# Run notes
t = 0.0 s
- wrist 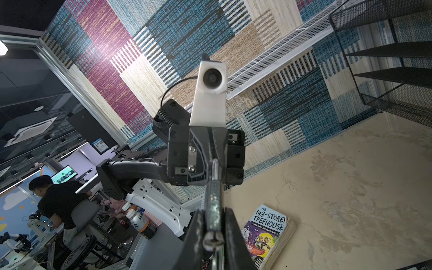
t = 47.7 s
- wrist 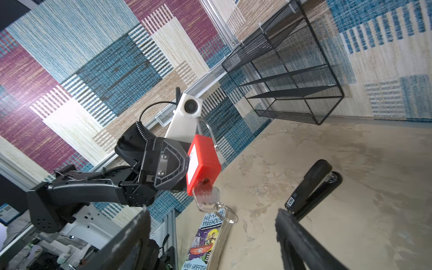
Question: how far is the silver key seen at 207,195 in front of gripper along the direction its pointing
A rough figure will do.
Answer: 0.03 m in the pointing direction.

